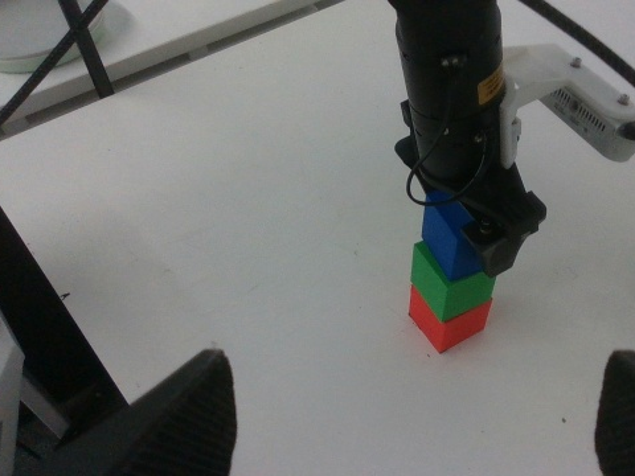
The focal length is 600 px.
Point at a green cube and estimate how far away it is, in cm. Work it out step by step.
Pixel: (453, 296)
Opposite edges: (412, 271), (480, 305)
Size in the image = √((480 - 412)² + (305 - 271)²) = 76 px
Physical size ≈ 6.2 cm
Depth = focal length × physical size / size in the image = 600 × 6.2 / 76 = 48.9 cm
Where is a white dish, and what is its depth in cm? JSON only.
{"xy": [11, 28], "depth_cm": 79.9}
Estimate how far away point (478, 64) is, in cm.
29.6
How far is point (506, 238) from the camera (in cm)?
39.2
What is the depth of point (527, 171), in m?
0.677
